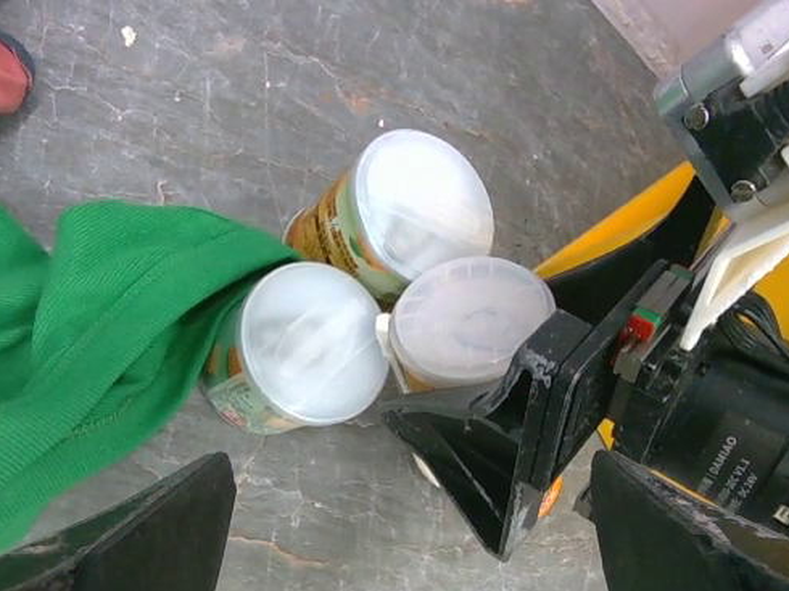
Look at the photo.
(1) If this photo were flipped vertically, would the white lid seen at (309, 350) appear on the left or right side of the gripper?
Solution: left
(2) From the wrist camera's view, if the gripper slides left, is it moving away from or toward the white lid?
Solution: toward
